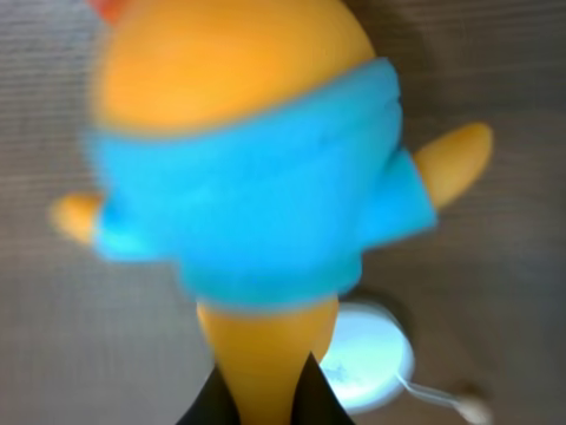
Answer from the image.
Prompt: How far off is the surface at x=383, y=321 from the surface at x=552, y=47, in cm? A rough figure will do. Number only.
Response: 9

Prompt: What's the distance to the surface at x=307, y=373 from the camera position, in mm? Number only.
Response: 70

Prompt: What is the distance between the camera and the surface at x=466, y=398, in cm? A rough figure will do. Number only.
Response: 16

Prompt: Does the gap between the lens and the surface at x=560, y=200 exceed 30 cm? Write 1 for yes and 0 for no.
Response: 0

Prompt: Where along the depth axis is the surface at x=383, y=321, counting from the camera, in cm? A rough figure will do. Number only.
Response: 13

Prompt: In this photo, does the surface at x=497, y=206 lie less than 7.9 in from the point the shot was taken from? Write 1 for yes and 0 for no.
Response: 1

